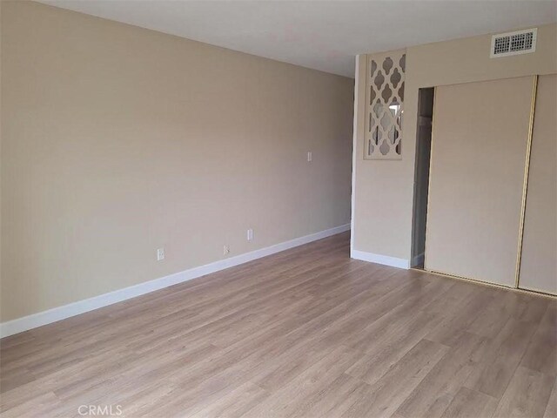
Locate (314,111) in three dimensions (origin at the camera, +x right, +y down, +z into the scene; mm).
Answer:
(517, -1401, 5648)

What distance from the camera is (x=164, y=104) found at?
3781 millimetres

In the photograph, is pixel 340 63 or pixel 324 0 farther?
pixel 340 63

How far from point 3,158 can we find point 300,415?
8.61ft

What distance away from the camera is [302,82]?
17.6 ft

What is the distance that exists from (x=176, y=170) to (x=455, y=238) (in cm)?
302

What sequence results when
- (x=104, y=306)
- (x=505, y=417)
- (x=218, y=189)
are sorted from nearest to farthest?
(x=505, y=417), (x=104, y=306), (x=218, y=189)

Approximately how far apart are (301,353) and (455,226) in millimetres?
2431

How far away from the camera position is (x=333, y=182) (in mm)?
6168

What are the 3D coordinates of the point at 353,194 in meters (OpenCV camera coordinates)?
(0.95, -0.18, 4.96)

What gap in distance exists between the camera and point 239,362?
2.60 m

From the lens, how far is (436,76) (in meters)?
4.12

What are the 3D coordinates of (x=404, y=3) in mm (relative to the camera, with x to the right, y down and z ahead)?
(932, -1525, 2924)

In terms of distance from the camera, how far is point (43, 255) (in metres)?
3.09

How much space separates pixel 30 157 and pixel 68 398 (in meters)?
1.75

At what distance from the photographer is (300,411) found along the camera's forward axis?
212cm

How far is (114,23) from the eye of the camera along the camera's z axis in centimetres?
334

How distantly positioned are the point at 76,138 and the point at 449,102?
3584 millimetres

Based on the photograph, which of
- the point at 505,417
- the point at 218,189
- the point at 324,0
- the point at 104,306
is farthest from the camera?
the point at 218,189

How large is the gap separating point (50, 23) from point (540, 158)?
4.29m

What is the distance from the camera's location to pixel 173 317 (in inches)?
130

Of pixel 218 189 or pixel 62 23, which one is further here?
pixel 218 189

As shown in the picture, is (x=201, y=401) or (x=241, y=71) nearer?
(x=201, y=401)
